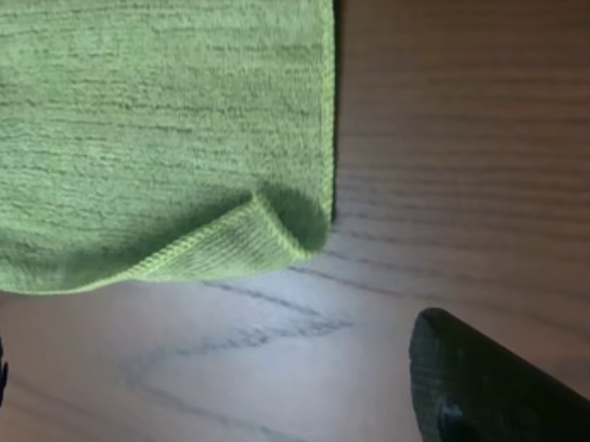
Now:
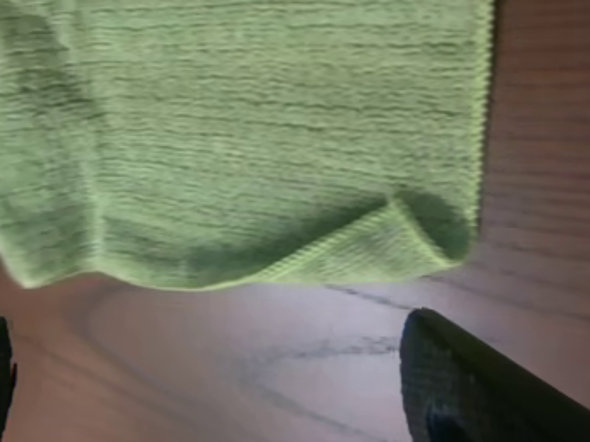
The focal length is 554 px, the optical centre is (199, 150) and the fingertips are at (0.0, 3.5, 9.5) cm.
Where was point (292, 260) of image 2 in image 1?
[162, 256]
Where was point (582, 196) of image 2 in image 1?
[419, 186]
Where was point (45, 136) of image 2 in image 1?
out of view
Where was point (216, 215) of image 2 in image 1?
[94, 218]
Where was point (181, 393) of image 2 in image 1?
[68, 400]
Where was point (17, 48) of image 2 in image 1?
out of view
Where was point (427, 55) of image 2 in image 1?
[280, 57]
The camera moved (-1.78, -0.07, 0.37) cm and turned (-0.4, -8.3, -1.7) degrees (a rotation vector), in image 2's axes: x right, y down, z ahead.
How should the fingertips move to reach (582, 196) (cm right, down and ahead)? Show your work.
Match in image 1: (419, 186)
Lens distortion: small
With the camera's turn undone = (419, 186) rotated by (0.4, 8.3, 1.7) degrees = (517, 193)
Shift in x = 517 - 582 = -65 px
Pixels from centre = 517 - 199 = 318 px
Depth = (focal length * move right - pixels from centre * move ahead) / shift = (554 * (-1.78) - 318 * 0.37) / (-65) = (-986.12 - 117.66) / (-65) = -1103.78 / (-65) = 17.0 cm
Right of the camera = (x - centre x) * depth / focal length = (582 - 199) * 17.0 / 554 = 11.8 cm
Down from the camera = (y - centre y) * depth / focal length = (196 - 150) * 17.0 / 554 = 1.4 cm
From the fingertips = (right, down, depth) - fingertips = (11.8, 1.4, 17.0) - (0.0, 3.5, 9.5) = (11.8, -2.1, 7.5) cm
Between the fingers? no
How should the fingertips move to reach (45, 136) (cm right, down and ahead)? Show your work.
Match in image 1: out of view, so can't triangulate
Estimated depth ≈ 24.7 cm
Right of the camera = (x - centre x) * depth / focal length = (45 - 199) * 24.7 / 554 = -6.9 cm
Down from the camera = (y - centre y) * depth / focal length = (136 - 150) * 24.7 / 554 = -0.6 cm
From the fingertips = (right, down, depth) - fingertips = (-6.9, -0.6, 24.7) - (0.0, 3.5, 9.5) = (-6.9, -4.1, 15.2) cm
Between the fingers? no
